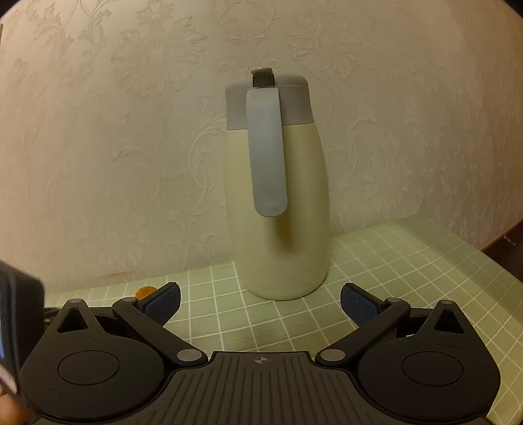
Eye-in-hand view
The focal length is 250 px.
**Tell me how wide the cream kettle is. Use cm.**
11.9 centimeters.

**distance from camera to the cream kettle? Use cm.**
19.9 centimeters.

